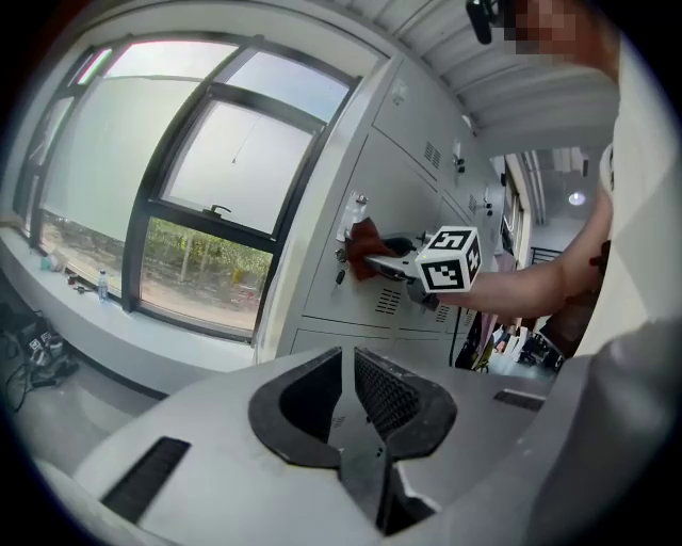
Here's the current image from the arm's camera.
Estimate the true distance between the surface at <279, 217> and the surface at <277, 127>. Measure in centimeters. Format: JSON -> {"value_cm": 60.3}
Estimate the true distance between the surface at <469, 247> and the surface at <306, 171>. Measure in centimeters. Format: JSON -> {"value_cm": 98.7}
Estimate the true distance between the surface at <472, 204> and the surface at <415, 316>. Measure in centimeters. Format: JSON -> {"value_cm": 50.2}
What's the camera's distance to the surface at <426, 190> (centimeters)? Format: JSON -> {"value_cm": 38.9}
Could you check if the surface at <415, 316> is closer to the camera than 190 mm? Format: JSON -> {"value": false}
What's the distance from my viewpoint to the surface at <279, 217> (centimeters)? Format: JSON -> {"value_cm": 88.0}
